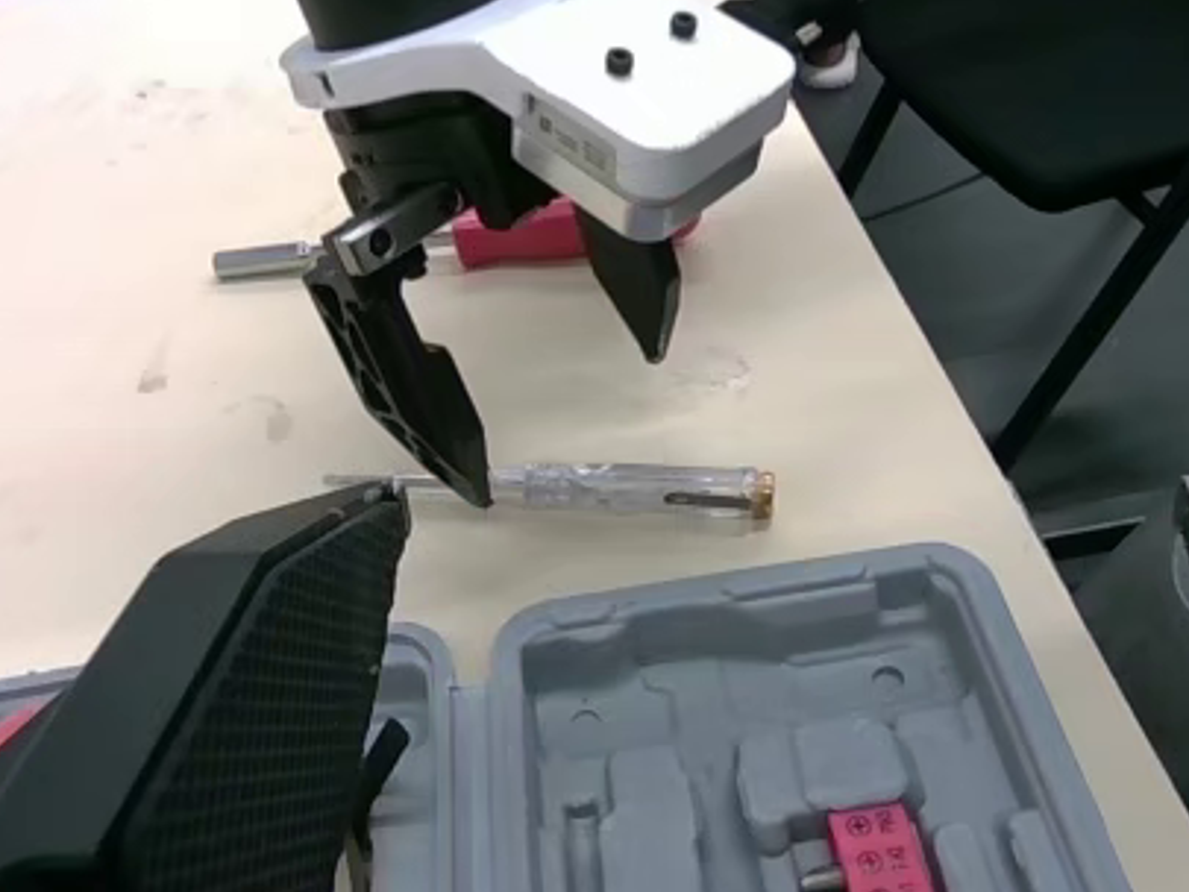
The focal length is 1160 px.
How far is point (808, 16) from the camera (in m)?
0.25
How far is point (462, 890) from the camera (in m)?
0.22
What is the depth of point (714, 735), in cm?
25.0
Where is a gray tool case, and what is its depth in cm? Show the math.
Location: (597, 820)
Edges: (374, 833), (1105, 833)
Apparent size = 1105 − 374 = 731 px
Actual size ≈ 14.5 cm
Distance = focal length × actual size ÷ apparent size = 1160 × 14.5 ÷ 731 = 23.0 cm
